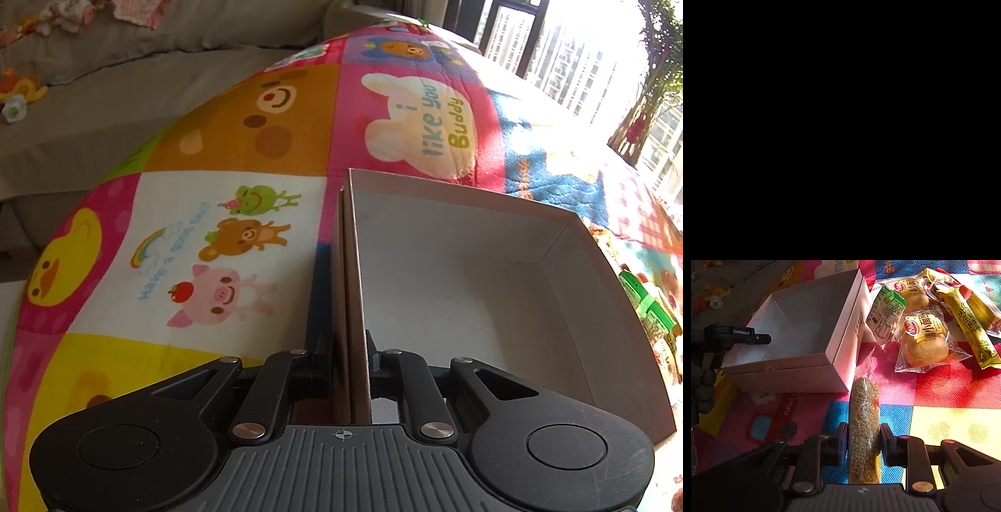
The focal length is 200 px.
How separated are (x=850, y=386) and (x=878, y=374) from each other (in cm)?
3.7

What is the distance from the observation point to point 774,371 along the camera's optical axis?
0.769 feet

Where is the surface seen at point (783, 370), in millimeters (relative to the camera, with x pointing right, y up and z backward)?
(-73, 18, -230)

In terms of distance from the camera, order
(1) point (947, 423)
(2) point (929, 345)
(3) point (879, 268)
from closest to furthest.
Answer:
(1) point (947, 423) → (2) point (929, 345) → (3) point (879, 268)

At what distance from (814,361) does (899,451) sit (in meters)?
0.143

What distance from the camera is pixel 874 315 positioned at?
258 millimetres

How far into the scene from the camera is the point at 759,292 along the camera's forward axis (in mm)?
930

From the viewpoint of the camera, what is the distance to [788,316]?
1.289 feet

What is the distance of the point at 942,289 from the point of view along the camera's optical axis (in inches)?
9.81

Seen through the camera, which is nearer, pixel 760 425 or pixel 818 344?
pixel 760 425

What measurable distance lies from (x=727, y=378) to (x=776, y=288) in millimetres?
299

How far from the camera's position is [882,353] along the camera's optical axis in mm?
260

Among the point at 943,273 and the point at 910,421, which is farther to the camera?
the point at 943,273

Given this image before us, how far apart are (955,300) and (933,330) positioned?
0.216 feet

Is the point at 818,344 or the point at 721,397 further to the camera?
the point at 721,397

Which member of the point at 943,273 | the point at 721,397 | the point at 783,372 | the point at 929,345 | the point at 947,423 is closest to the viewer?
the point at 947,423

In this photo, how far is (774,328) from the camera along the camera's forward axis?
37.9cm

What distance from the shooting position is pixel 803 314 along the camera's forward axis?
380 millimetres

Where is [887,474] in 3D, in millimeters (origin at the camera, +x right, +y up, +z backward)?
(38, -83, -174)

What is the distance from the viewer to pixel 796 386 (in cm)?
25.4

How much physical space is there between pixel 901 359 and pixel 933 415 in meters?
0.075

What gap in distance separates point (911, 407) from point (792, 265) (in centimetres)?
54.3

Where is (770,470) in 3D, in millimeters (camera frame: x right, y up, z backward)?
(-29, -32, -68)
